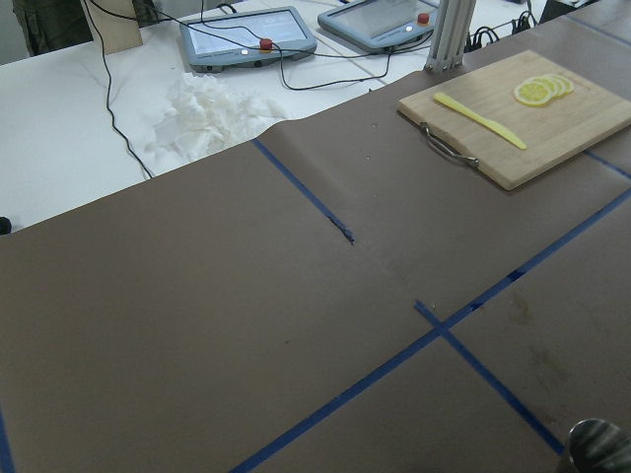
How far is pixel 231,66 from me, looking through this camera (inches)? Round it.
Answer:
41 in from the camera.
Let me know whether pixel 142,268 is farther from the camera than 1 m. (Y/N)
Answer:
N
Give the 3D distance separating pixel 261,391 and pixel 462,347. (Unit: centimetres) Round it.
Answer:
Approximately 21 cm.
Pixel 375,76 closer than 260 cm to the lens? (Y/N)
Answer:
Y
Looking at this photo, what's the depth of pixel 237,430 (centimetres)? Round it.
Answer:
Maybe 42 cm.
